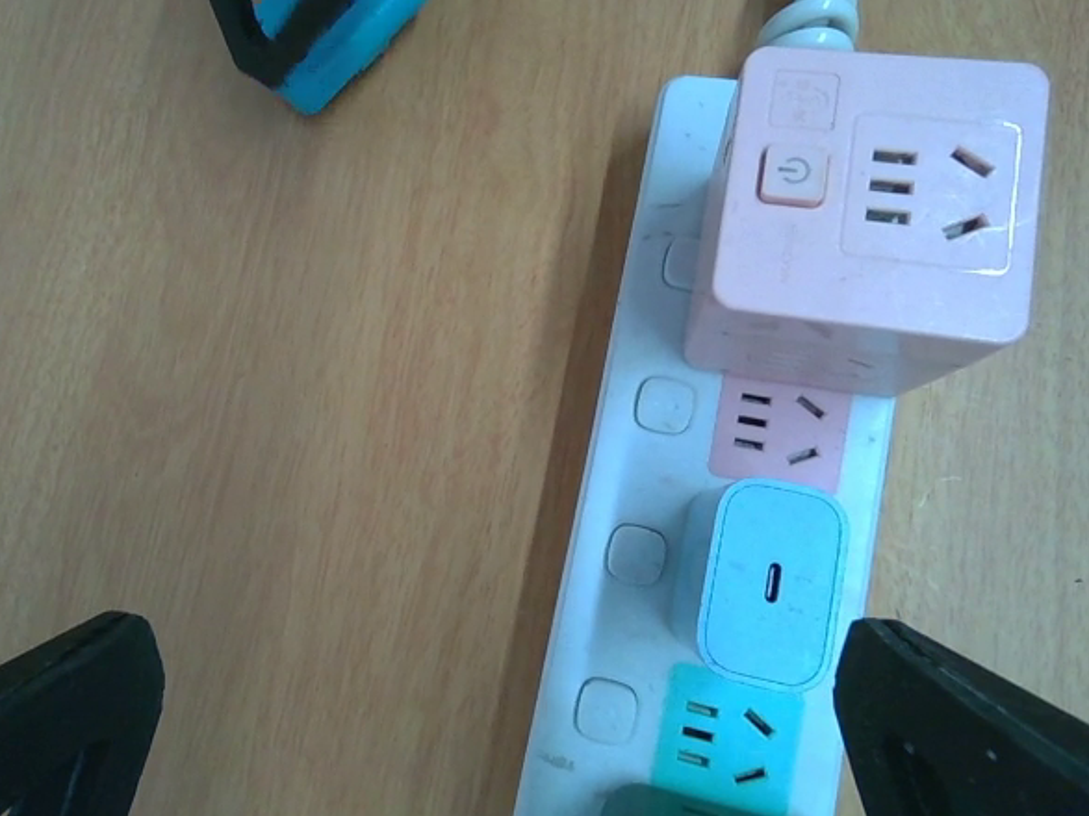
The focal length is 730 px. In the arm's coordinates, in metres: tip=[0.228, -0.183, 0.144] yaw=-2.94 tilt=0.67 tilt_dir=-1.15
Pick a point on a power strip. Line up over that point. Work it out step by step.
Power strip: at (624, 687)
Spot straight below the gripper: (568, 599)
Error right in the picture ≈ 0.015 m
Error up in the picture ≈ -0.022 m
Picture right, in the arm's axes = (cos(yaw), sin(yaw)) = (cos(-2.94), sin(-2.94)) = (-0.980, -0.200)
Picture up, in the arm's axes = (-sin(yaw), cos(yaw)) = (0.200, -0.980)
Move = error right × picture right + error up × picture up = 0.015 × (-0.980, -0.200) + (-0.022) × (0.200, -0.980) = (-0.019, 0.019) m
Goal = tip + move = (0.228, -0.183) + (-0.019, 0.019) = (0.209, -0.164) m
Length of the move = √((-0.019)² + 0.019²) = 0.027 m
Lined up before moving (within 0.02 m)? 0.027 ≥ 0.02, so no
